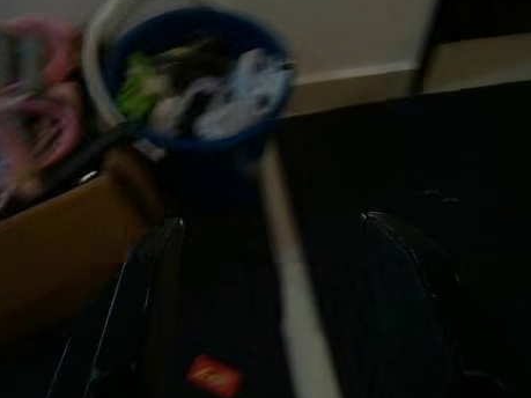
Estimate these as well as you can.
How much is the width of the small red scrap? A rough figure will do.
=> 0.04 m
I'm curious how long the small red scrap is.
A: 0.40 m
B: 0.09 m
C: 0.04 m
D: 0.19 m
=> B
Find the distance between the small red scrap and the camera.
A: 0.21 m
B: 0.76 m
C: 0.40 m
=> B
